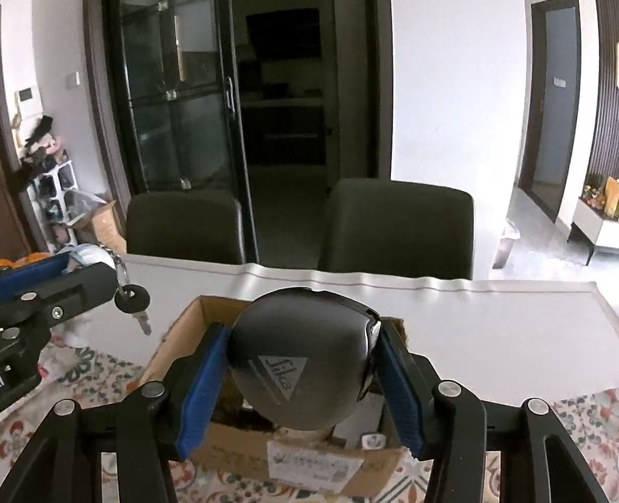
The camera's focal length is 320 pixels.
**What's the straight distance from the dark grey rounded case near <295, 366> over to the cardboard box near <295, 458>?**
0.6 ft

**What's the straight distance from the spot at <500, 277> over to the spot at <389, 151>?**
3.7 ft

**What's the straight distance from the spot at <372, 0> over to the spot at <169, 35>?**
3.2 ft

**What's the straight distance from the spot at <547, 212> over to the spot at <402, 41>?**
8.1 ft

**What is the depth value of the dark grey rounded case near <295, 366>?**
0.3 ft

